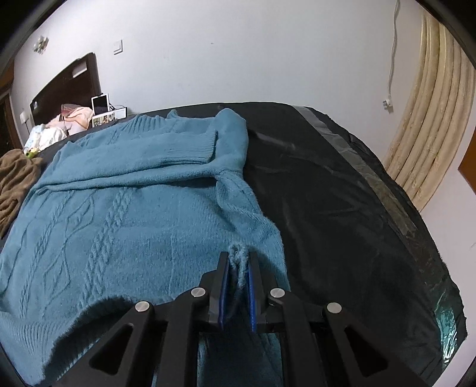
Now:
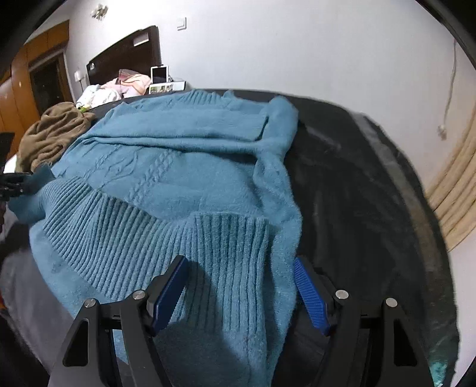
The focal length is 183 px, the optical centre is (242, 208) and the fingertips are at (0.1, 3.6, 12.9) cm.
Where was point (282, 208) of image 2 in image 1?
[257, 227]
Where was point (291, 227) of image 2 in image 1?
[272, 243]
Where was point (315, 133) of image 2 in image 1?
[267, 139]
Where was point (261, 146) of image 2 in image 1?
[218, 167]
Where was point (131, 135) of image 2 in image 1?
[82, 178]
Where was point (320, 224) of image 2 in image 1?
[295, 232]
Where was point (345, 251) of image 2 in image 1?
[325, 252]
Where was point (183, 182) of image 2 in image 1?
[147, 221]
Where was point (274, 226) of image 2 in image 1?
[256, 247]
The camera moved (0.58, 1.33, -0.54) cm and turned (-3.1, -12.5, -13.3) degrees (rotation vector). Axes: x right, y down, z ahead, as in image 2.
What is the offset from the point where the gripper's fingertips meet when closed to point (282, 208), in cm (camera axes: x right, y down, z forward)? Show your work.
In image 1: (257, 227)
Lens distortion: small
Corrected for the turn = (257, 227) rotated by (3.1, 12.5, 13.3) degrees = (294, 225)
Disparity in y = 225 − 208 = 17 px
Pixels from centre = 225 − 208 = 17 px
Depth = (focal length × move down − pixels from centre × move ahead) / disparity = (183 × 1.33 − 17 × (-0.54)) / 17 = (243.39 − (-9.18)) / 17 = 252.57 / 17 = 14.9 cm
Right of the camera = (x − centre x) × depth / focal length = (282 − 242) × 14.9 / 183 = 3.3 cm
Down from the camera = (y − centre y) × depth / focal length = (208 − 208) × 14.9 / 183 = 0.0 cm
Offset = (right, down, depth) − fingertips = (3.3, 0.0, 14.9) − (0.1, 3.6, 12.9) = (3.2, -3.6, 2.0) cm
If I closed now, would that point be between the fingertips? no
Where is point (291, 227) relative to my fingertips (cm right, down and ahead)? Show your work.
In image 1: (272, 243)
Lens distortion: small
Corrected for the turn = (272, 243) rotated by (3.1, 12.5, 13.3) degrees = (306, 246)
Disparity in y = 246 − 227 = 19 px
Pixels from centre = 246 − 208 = 38 px
Depth = (focal length × move down − pixels from centre × move ahead) / disparity = (183 × 1.33 − 38 × (-0.54)) / 19 = (243.39 − (-20.52)) / 19 = 263.91 / 19 = 13.9 cm
Right of the camera ≈ 3.9 cm
Down from the camera ≈ 1.5 cm
Offset = (right, down, depth) − fingertips = (3.9, 1.5, 13.9) − (0.1, 3.6, 12.9) = (3.8, -2.1, 1.0) cm
If I closed now, would that point be between the fingertips? no
